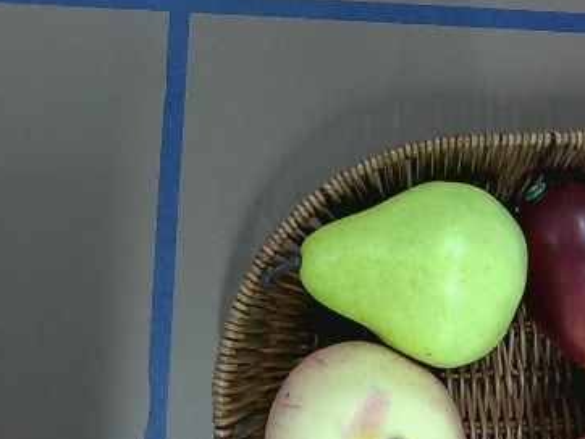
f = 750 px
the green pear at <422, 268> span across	7.4 cm.
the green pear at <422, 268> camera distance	29.3 cm.
